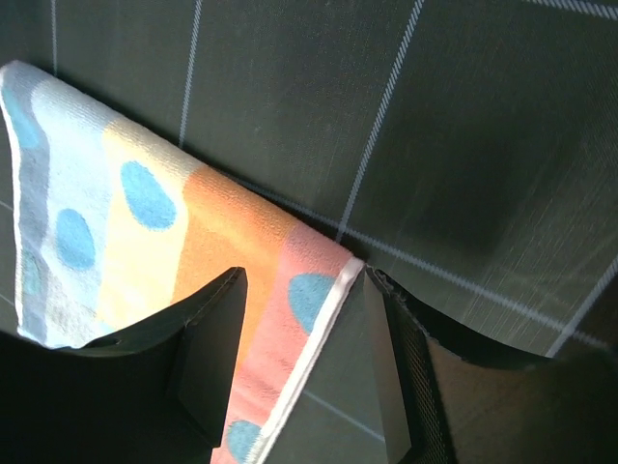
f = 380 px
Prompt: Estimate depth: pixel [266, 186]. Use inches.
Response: 7.7

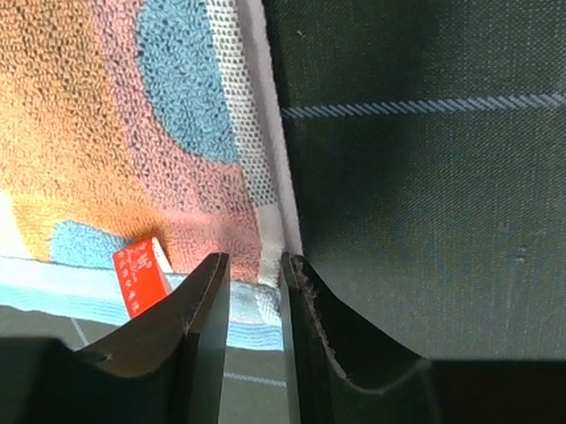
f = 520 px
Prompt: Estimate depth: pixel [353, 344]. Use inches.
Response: 3.4

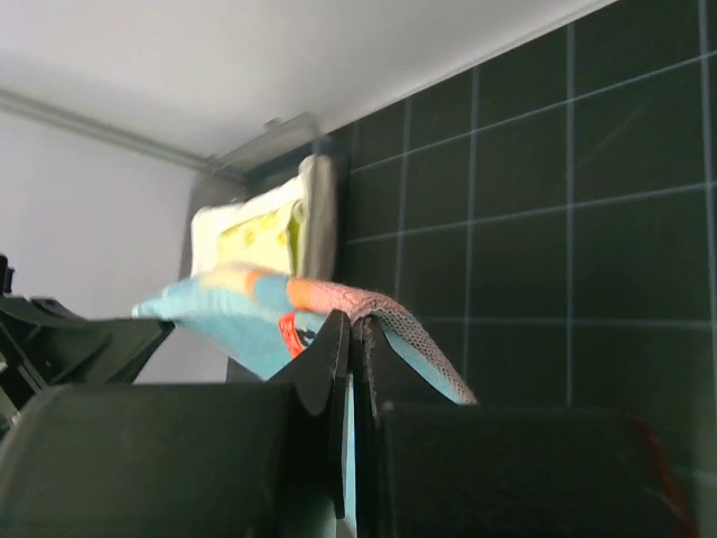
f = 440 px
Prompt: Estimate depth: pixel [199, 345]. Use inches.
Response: 34.1

